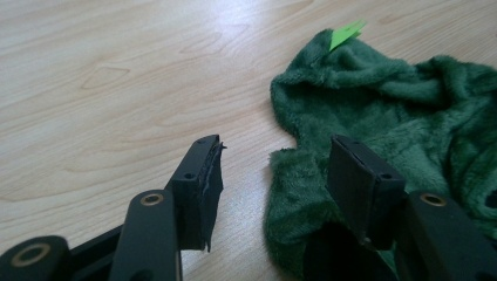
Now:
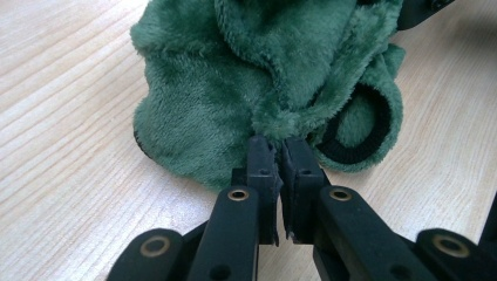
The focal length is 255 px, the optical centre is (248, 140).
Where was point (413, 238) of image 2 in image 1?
out of view
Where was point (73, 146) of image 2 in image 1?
out of view
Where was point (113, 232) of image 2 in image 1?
out of view
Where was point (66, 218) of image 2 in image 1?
out of view
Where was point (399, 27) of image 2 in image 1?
moved
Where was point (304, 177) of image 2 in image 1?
on the gripper
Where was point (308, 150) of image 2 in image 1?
on the gripper
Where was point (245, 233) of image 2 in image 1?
on the gripper
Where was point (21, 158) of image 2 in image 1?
out of view
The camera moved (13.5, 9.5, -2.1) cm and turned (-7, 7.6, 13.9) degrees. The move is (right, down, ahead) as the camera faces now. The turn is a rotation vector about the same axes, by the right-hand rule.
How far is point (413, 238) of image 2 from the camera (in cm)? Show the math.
Match in image 1: out of view, so can't triangulate
Depth by eye ≈ 13.3 cm
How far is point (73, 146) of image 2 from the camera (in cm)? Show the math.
Match in image 1: out of view, so can't triangulate
Depth by eye ≈ 13.3 cm
